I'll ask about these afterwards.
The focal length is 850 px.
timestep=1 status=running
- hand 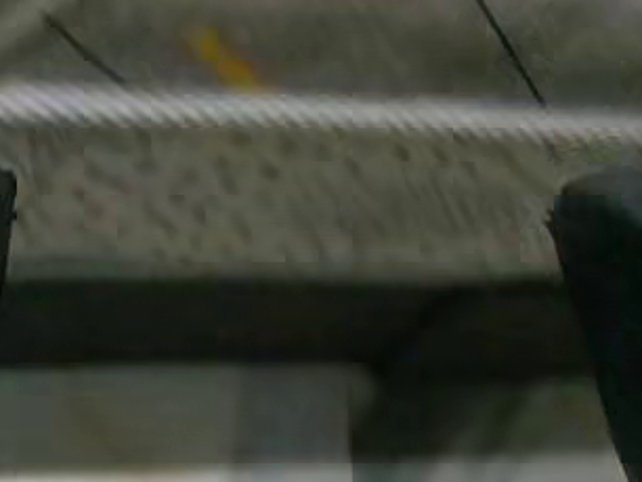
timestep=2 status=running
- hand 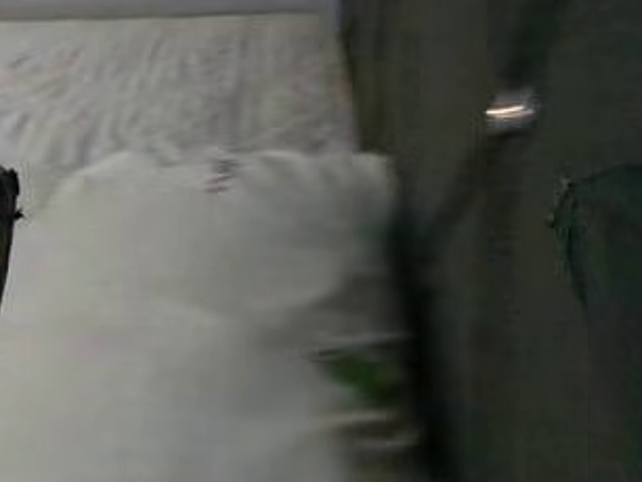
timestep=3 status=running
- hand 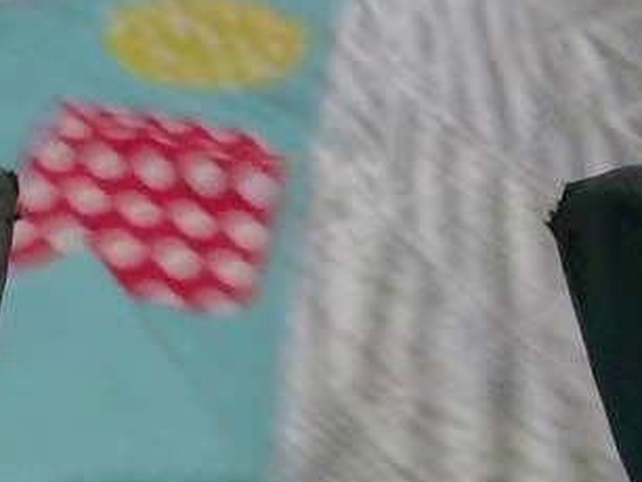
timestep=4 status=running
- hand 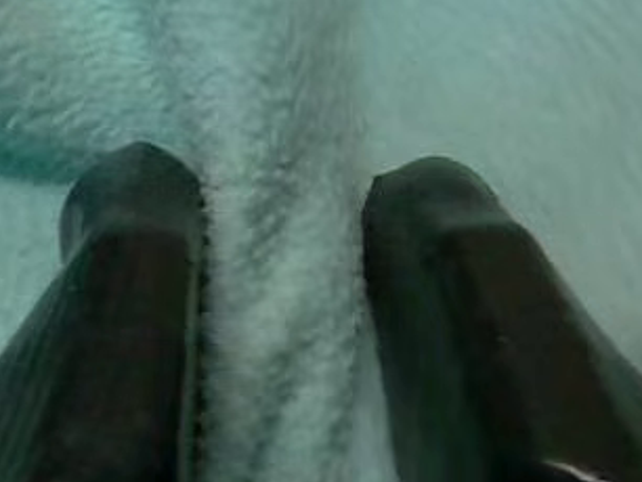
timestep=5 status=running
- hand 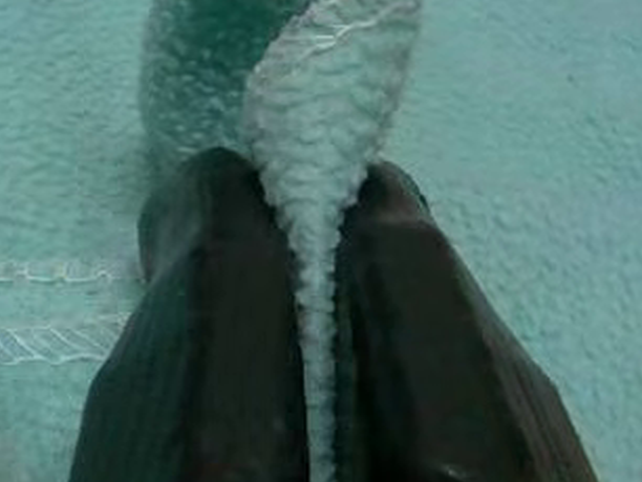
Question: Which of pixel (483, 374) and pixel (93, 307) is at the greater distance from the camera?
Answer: Pixel (93, 307)

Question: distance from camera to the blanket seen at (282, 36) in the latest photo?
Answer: Around 8.9cm

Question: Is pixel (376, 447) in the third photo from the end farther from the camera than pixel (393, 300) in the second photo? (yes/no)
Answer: No

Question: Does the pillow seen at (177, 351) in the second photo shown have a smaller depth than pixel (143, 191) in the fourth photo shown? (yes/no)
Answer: No

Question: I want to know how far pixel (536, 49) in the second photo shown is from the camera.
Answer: Around 30.1cm

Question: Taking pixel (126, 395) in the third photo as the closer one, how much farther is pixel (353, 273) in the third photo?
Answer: Around 8.3cm

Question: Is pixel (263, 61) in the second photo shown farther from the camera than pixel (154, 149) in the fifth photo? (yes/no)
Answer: Yes

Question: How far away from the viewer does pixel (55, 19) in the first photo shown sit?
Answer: Around 22.3cm

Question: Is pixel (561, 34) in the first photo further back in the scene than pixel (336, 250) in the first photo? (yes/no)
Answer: No

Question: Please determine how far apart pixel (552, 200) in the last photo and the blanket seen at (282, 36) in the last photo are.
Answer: Around 6.2cm

